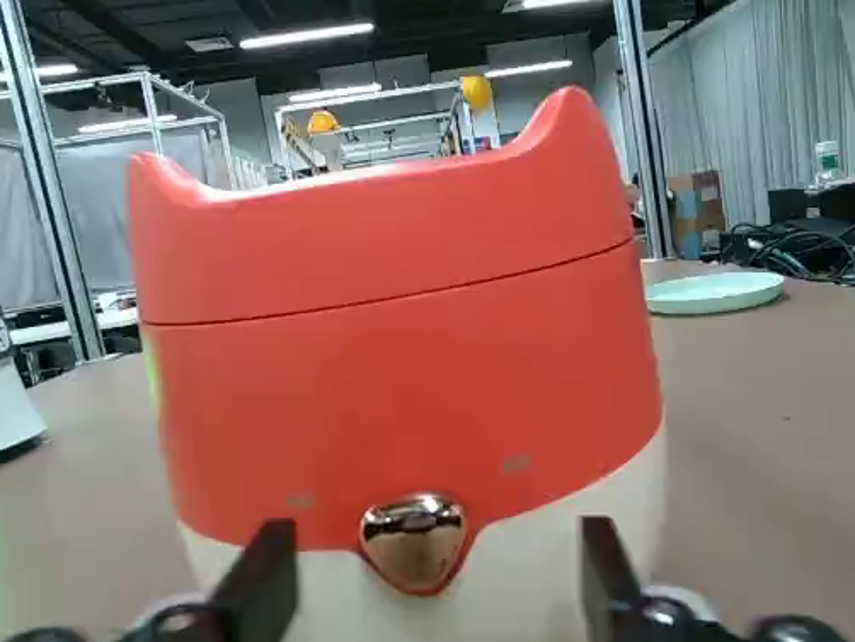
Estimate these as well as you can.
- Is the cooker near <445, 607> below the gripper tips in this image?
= yes
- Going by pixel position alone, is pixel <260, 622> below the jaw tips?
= yes
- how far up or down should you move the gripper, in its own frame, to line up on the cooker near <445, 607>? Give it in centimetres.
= down 2.7
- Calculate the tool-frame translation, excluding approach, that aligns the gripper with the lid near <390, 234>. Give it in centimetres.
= left 1.3 / up 7.0
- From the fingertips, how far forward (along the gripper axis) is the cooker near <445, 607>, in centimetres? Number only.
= 1.4
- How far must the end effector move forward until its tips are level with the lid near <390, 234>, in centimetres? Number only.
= 1.0
